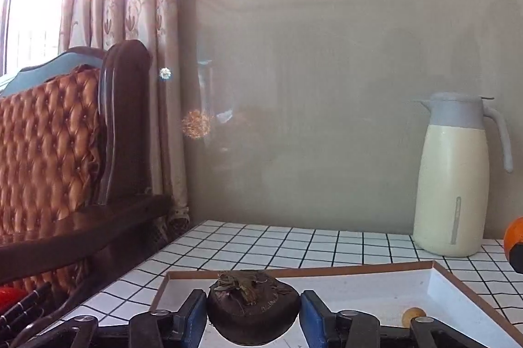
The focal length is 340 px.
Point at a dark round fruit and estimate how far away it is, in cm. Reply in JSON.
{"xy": [250, 307], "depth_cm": 13.5}
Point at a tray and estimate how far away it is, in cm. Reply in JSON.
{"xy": [380, 290], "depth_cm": 39.3}
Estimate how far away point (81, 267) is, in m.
0.588
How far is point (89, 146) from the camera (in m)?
0.601
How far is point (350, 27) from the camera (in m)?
0.595
